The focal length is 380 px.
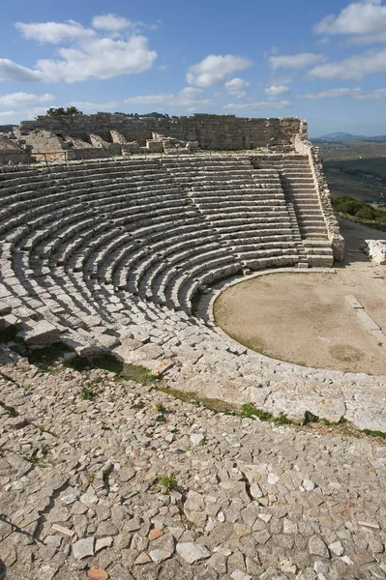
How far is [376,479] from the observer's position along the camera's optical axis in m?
4.44

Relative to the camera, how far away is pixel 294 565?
3.37m

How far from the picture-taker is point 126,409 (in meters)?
5.63

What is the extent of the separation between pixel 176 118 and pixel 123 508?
26.8 meters

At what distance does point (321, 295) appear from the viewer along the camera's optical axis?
45.3ft

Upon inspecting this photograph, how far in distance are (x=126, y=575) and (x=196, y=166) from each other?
19116 millimetres

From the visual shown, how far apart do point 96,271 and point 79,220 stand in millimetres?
3566

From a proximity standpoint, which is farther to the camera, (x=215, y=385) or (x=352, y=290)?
(x=352, y=290)

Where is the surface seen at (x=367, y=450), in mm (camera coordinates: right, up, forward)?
(2298, -2125, 4984)

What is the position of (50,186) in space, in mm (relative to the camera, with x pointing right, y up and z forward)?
(-5771, 4220, 15328)

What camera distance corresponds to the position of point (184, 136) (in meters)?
26.9

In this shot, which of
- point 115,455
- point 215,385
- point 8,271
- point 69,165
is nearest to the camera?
point 115,455

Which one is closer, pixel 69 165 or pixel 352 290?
pixel 352 290

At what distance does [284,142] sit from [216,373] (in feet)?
79.9

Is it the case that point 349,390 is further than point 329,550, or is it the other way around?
point 349,390

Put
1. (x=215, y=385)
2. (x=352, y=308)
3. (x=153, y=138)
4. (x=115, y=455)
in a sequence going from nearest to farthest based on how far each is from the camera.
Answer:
(x=115, y=455)
(x=215, y=385)
(x=352, y=308)
(x=153, y=138)

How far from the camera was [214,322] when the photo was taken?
39.1 feet

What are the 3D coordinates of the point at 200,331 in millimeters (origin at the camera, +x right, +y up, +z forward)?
(201, -1070, 9828)

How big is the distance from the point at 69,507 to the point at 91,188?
47.3 ft

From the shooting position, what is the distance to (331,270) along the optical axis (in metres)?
16.1

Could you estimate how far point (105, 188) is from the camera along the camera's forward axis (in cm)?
1666

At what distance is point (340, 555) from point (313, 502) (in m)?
0.62

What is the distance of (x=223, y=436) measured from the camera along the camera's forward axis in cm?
516
